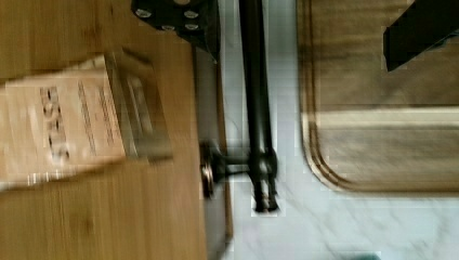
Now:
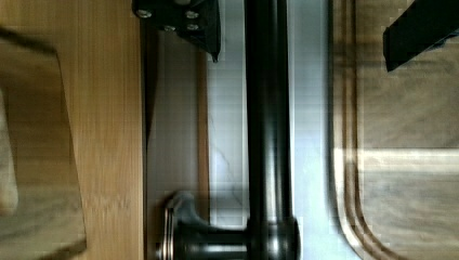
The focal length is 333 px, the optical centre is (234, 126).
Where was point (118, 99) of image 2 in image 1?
[182, 86]
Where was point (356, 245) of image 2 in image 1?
[318, 173]
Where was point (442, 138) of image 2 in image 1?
[367, 103]
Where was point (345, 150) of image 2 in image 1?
[308, 113]
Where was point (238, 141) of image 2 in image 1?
[241, 113]
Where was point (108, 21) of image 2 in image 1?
[175, 48]
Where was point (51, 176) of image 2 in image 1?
[157, 121]
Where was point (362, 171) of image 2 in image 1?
[319, 127]
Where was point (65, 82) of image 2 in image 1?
[155, 79]
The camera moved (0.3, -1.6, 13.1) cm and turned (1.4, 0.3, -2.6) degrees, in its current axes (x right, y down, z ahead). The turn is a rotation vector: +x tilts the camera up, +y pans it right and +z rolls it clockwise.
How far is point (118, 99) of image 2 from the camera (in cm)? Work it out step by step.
Match in image 1: (182, 86)
Lens distortion: small
With the camera's turn undone = (182, 86) rotated by (-1.4, -0.3, 2.6) degrees = (182, 92)
Shift in x = 182 − 118 = 64 px
Pixels from centre = 182 − 234 = -52 px
Depth = (focal length × move right − pixels from centre × move ahead) ÷ shift = (333 × 0.3 − (-52) × 13.1) ÷ 64 = (99.9 − (-681.2)) ÷ 64 = 781.1 ÷ 64 = 12.2 cm
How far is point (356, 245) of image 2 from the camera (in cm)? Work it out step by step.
Match in image 1: (318, 173)
Lens distortion: small
With the camera's turn undone = (318, 173) rotated by (-1.4, -0.3, 2.6) degrees = (314, 185)
Shift in y = 185 − 245 = -60 px
Pixels from centre = 185 − 126 = 59 px
Depth = (focal length × move down − pixels from centre × move ahead) ÷ shift = (333 × (-1.6) − 59 × 13.1) ÷ (-60) = (-532.8 − 772.9) ÷ (-60) = -1305.7 ÷ (-60) = 21.8 cm
